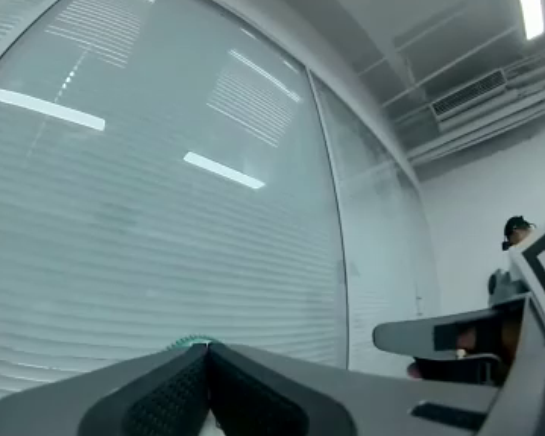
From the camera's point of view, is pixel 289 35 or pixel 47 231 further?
pixel 289 35

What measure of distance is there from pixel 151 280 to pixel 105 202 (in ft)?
0.533

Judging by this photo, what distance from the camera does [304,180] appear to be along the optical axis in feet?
2.650

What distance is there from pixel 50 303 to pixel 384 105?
3290 mm

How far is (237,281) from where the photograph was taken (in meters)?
0.490

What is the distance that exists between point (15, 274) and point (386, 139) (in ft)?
8.156

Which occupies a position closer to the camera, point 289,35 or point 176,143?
point 176,143

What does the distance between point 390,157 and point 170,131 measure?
2.114 meters

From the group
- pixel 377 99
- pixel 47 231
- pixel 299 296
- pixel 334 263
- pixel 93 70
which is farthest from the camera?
pixel 377 99

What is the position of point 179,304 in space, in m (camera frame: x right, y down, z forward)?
(-0.164, 0.161, 0.379)

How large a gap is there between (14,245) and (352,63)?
2.944 m

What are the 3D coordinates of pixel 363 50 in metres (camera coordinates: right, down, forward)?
(1.015, -1.671, 2.115)

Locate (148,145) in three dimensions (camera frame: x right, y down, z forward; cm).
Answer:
(-25.2, -15.8, 42.0)

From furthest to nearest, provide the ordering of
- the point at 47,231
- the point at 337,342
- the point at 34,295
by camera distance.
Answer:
the point at 337,342 > the point at 47,231 > the point at 34,295

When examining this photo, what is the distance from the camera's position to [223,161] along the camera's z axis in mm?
564

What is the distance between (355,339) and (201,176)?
746 millimetres

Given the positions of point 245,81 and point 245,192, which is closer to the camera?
point 245,192

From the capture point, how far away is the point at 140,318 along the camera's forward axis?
31.9 centimetres

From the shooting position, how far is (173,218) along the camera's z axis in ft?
1.377

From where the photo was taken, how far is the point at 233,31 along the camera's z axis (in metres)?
0.867

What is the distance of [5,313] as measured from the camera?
165mm

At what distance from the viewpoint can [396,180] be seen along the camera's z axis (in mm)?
1973

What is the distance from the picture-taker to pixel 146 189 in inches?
15.46
